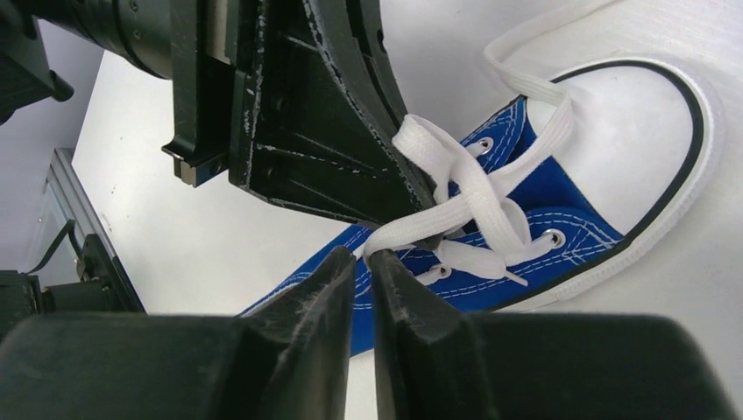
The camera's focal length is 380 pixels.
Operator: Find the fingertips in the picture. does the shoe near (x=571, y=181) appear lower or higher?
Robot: higher
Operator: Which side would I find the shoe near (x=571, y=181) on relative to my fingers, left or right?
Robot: right
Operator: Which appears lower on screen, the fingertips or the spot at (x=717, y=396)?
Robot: the spot at (x=717, y=396)
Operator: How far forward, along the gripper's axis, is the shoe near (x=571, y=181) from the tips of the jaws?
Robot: roughly 0.9 in
